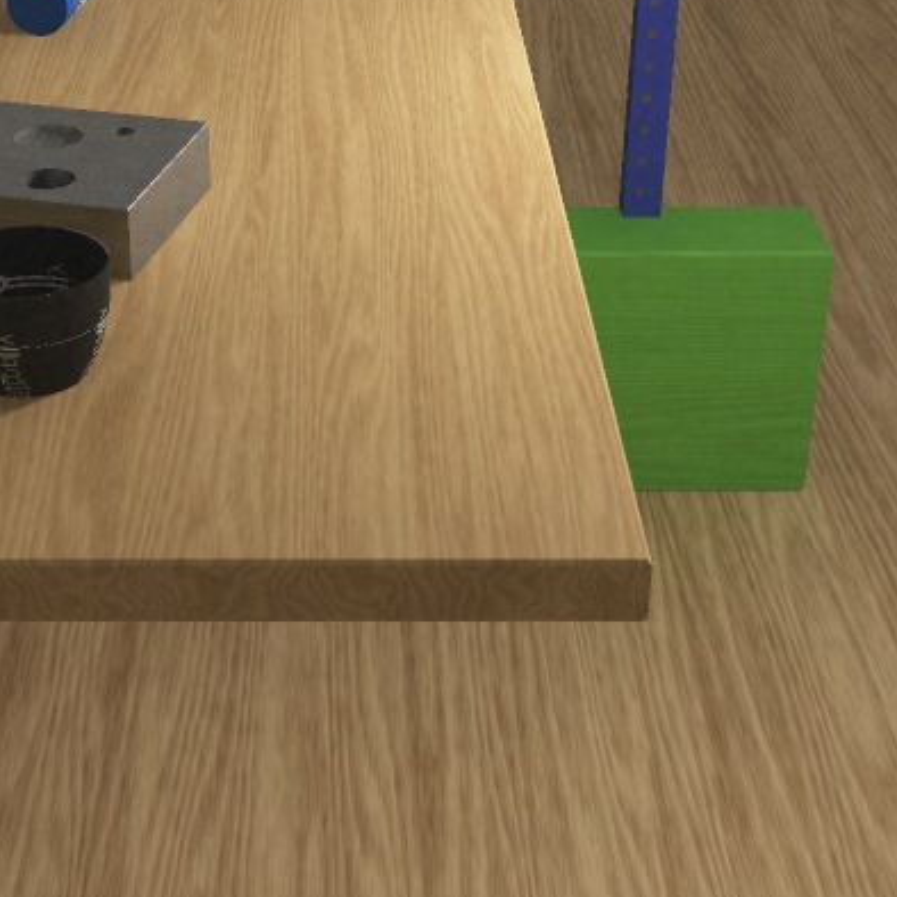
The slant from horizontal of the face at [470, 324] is 0°.
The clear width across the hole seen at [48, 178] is 28 mm.
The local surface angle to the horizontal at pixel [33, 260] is 85°.
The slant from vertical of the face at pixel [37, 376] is 21°.
